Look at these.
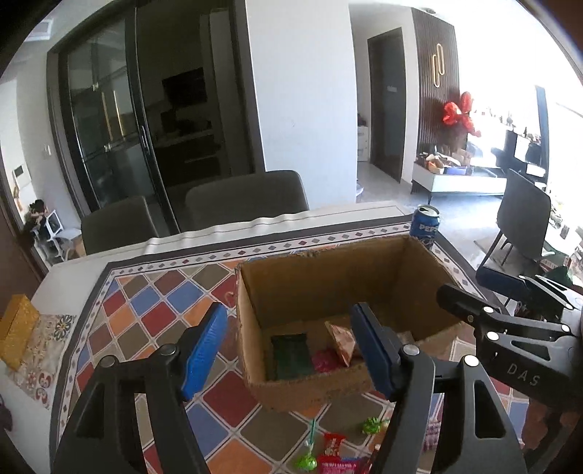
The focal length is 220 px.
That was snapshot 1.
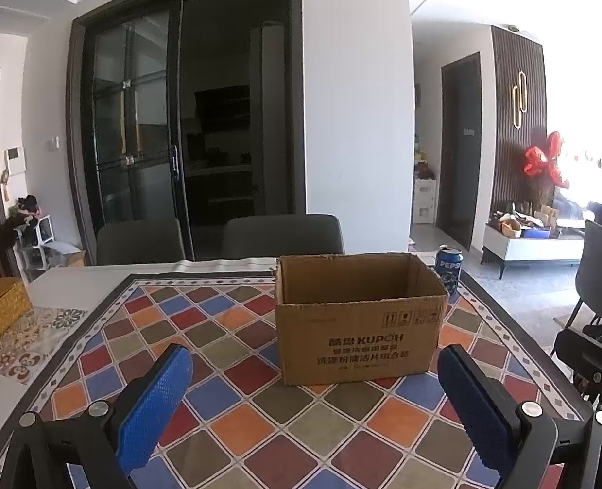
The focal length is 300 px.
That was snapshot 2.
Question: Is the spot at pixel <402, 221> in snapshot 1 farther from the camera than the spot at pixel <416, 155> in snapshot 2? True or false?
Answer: false

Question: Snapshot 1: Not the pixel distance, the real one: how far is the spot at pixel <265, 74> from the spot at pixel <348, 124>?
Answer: 582 millimeters

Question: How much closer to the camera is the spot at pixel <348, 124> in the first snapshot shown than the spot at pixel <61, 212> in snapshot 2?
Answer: 411 millimeters

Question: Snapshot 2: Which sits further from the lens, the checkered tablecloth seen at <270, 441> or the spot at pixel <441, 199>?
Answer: the spot at pixel <441, 199>

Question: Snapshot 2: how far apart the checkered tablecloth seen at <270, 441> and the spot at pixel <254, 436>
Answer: 24 millimeters

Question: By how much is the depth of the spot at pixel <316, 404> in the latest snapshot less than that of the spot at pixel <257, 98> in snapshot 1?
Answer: 656 millimeters

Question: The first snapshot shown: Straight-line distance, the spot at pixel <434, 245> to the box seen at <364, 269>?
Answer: 322 millimeters

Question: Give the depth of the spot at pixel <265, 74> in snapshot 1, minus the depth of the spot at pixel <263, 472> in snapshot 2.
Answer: 678 millimeters

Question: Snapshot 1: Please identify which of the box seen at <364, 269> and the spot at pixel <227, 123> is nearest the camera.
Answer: the box seen at <364, 269>

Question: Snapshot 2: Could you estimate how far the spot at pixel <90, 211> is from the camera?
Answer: 1708 millimeters

